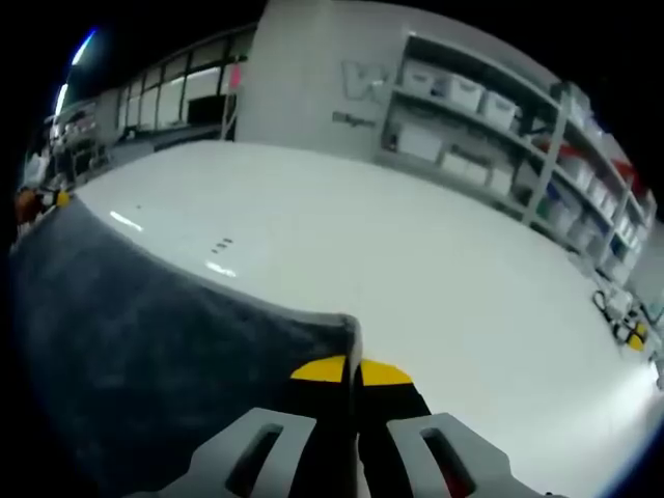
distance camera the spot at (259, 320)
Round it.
About 13 cm.
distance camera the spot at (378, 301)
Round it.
About 17 cm.
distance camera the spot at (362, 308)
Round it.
About 16 cm.
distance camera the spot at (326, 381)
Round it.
About 8 cm.
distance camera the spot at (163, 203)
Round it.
About 23 cm.
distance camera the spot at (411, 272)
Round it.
About 21 cm.
